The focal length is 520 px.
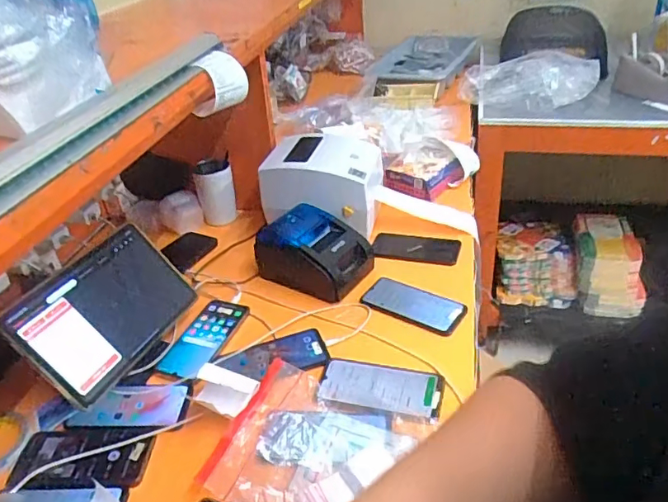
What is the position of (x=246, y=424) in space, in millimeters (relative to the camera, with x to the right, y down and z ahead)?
(-109, 215, 645)

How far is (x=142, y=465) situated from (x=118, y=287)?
0.255m

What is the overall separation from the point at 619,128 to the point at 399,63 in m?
0.765

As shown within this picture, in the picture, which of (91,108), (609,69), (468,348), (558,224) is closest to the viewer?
(91,108)

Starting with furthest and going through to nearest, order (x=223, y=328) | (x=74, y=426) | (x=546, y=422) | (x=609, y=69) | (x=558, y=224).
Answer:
(x=558, y=224), (x=609, y=69), (x=223, y=328), (x=74, y=426), (x=546, y=422)

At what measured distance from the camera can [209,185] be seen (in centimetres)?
108.9

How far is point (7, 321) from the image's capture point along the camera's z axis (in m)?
0.670

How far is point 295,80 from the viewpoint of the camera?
174.2 centimetres

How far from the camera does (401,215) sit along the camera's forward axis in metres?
1.025

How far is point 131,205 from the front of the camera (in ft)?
3.595

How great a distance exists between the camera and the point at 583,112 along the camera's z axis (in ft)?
4.748

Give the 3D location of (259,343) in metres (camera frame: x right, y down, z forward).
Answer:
(-0.115, 0.143, 0.804)

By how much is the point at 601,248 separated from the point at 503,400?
63.58 inches

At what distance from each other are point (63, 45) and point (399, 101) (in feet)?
3.859

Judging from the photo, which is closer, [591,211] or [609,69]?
[609,69]

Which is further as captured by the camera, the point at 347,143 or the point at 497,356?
the point at 497,356

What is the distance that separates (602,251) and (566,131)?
0.528 m

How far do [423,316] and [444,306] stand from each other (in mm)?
40

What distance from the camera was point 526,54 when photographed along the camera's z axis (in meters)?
1.643

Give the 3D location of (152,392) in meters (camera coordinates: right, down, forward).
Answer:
(-0.260, 0.202, 0.744)

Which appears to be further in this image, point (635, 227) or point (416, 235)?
point (635, 227)

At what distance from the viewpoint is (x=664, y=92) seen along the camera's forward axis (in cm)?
155.3

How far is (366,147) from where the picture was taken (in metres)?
1.130
